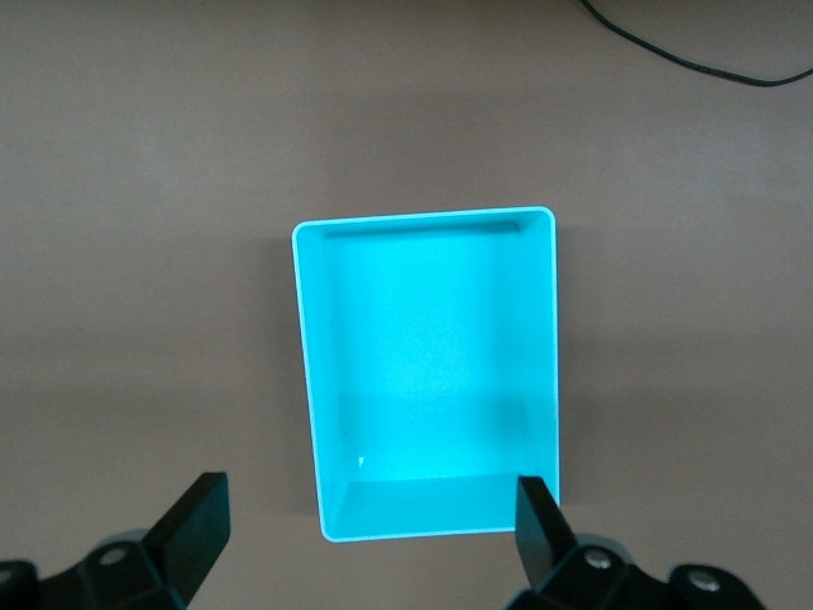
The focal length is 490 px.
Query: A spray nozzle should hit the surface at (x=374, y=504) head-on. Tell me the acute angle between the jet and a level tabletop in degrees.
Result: 4°.
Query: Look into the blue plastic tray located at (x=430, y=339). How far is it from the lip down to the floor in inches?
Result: 4 inches.
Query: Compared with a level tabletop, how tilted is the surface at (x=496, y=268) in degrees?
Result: 1°.
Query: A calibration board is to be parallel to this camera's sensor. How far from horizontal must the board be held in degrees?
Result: 8°.
